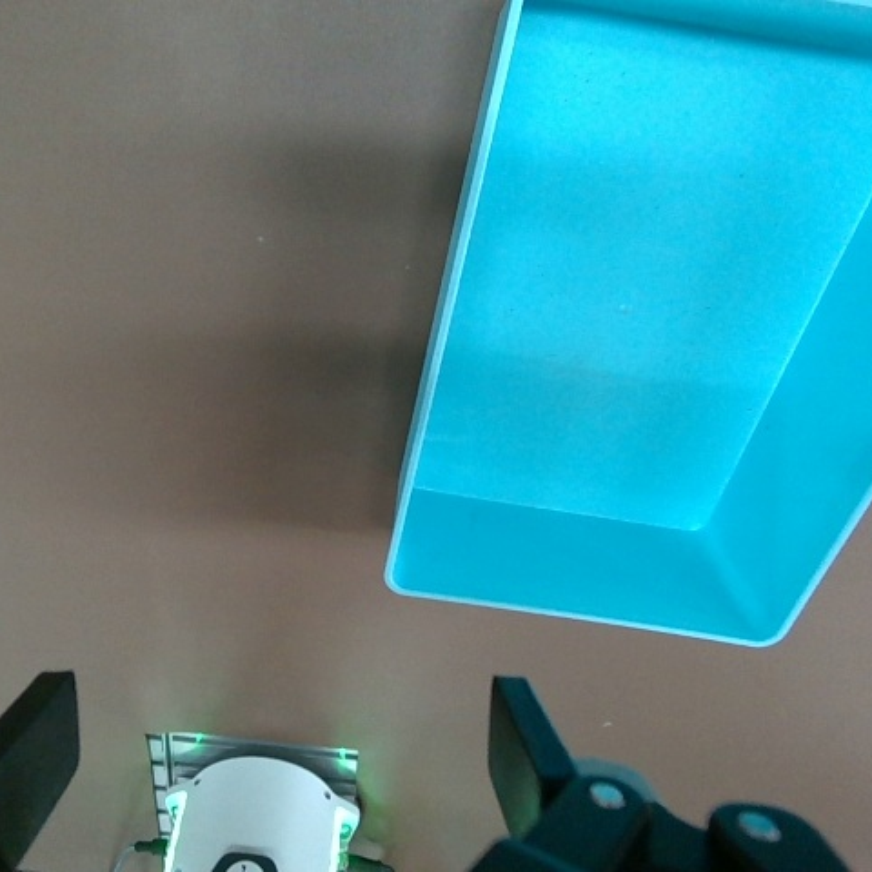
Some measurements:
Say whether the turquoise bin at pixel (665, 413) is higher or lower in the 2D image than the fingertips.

Higher

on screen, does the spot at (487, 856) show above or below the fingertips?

Below

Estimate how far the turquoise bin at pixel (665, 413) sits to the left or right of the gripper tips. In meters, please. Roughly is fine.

right 0.23

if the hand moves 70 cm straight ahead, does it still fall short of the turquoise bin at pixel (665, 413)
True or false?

False

